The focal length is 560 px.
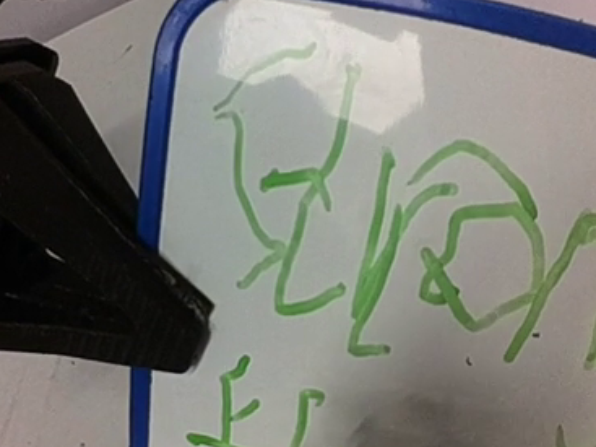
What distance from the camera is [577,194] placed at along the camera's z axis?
0.10 metres

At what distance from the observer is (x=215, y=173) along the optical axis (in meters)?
0.12

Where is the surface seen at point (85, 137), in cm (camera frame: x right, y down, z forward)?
(-5.4, -2.2, 13.5)

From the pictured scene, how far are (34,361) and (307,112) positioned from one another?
0.761 feet

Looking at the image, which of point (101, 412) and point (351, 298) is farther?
point (101, 412)

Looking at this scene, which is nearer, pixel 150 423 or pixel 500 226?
pixel 500 226

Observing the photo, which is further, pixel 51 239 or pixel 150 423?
pixel 150 423

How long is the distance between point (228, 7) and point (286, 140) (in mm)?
30

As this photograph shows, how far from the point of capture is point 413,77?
0.10 metres

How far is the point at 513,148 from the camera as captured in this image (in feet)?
0.32

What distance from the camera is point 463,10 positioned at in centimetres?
9.4

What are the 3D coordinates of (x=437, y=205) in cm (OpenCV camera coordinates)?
(2.7, -0.3, 10.5)

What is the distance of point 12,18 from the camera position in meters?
0.47

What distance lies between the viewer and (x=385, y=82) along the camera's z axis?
0.10m

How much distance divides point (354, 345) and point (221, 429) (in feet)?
0.15

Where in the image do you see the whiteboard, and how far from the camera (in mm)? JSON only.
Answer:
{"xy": [565, 132], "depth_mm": 94}

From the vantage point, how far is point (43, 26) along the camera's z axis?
1.633 ft

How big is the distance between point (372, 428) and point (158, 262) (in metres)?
0.06
